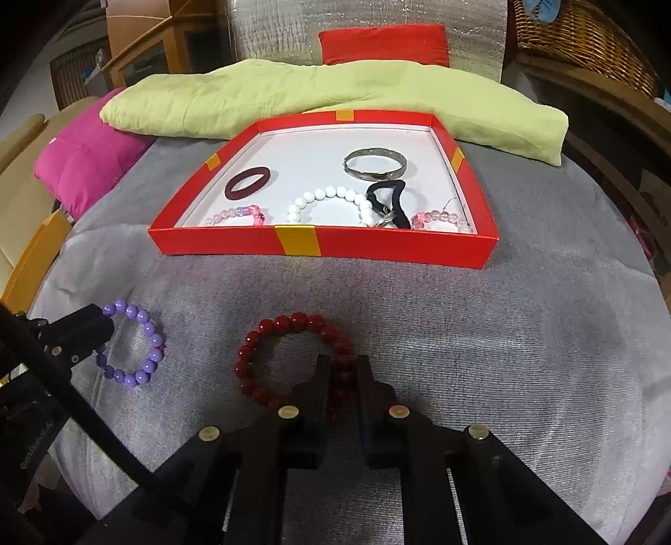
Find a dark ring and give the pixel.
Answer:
(248, 183)

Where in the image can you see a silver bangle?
[375,164]

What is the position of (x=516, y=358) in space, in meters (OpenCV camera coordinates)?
(0.102, 0.037, 0.121)

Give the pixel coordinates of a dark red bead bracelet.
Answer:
(267, 330)

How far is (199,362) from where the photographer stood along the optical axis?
0.434ft

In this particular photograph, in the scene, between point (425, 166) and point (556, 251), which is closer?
point (556, 251)

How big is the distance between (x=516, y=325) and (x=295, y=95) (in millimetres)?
396

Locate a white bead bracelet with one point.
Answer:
(331, 201)

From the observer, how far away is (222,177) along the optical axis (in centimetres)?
25.2

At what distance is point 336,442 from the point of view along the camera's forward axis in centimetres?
10.6

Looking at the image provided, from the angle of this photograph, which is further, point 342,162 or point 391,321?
point 342,162

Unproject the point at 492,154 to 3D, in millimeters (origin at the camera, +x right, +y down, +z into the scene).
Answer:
(217, -202, 281)

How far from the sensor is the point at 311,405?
84 millimetres

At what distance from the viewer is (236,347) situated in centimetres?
13.7

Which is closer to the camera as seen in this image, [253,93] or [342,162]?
[342,162]

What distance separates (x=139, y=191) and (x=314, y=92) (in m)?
0.309

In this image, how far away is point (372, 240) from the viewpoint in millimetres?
152

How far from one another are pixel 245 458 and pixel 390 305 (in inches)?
4.46

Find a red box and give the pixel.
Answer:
(377, 247)

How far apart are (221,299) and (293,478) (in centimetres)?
11.7

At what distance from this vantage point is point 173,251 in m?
0.184

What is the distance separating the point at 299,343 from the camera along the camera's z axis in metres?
0.136
